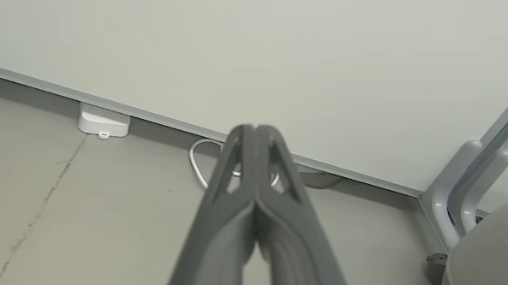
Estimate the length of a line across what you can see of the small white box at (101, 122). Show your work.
Actual span ≈ 9.2 cm
Opposite edges: (79, 116), (128, 131)
Span in pixels = √((128 − 79)² + (131 − 116)²) = 51 px
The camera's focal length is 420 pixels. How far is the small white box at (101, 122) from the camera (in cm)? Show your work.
Distance from the camera = focal length × actual span ÷ span in pixels = 420 × 9.2 ÷ 51 = 75.8 cm
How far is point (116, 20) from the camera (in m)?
0.69
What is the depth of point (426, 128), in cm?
83.2
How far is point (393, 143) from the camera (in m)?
0.85
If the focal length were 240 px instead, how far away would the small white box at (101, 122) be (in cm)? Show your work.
Distance from the camera = focal length × actual span ÷ span in pixels = 240 × 9.2 ÷ 51 = 43.3 cm
